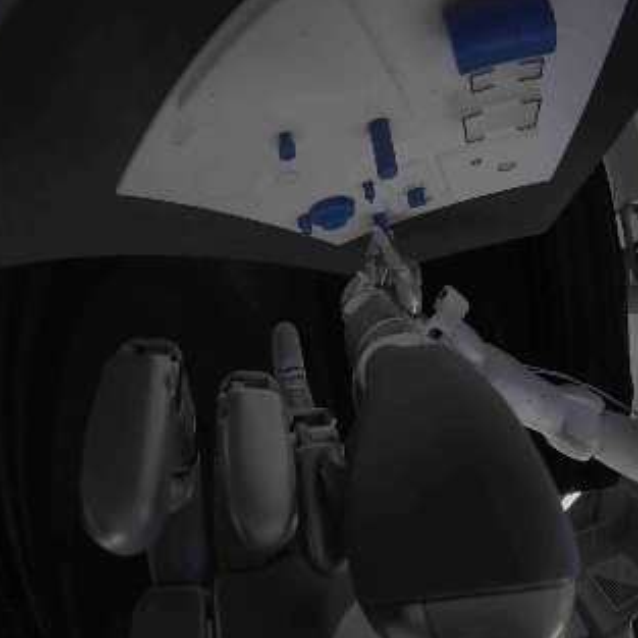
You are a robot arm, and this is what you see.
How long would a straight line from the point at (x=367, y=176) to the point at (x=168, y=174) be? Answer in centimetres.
21.1 centimetres
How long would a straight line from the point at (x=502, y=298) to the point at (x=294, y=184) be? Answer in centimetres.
122.1 centimetres
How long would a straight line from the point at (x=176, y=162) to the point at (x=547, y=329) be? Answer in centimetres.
150.9 centimetres
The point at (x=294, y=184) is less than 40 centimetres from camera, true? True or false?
true
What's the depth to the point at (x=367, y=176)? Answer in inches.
12.1 inches
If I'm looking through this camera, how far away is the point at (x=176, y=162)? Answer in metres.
0.208 metres
